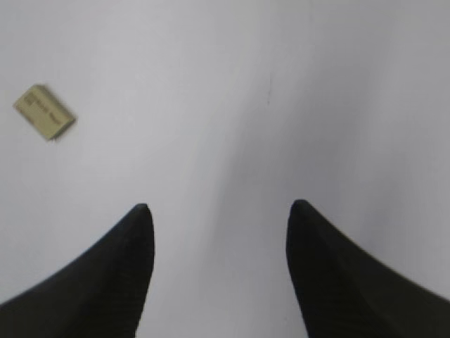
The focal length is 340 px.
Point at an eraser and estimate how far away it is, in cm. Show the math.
Position in the image: (45, 113)
Opposite edges: (32, 124), (59, 98)
Apparent size = sqrt((59 - 32)**2 + (124 - 98)**2) = 37 px
Physical size ~ 2.4 cm
Depth = focal length * physical size / apparent size = 340 * 2.4 / 37 = 22.1 cm
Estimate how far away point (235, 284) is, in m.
0.269
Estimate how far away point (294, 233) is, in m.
0.112
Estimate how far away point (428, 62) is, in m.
0.246
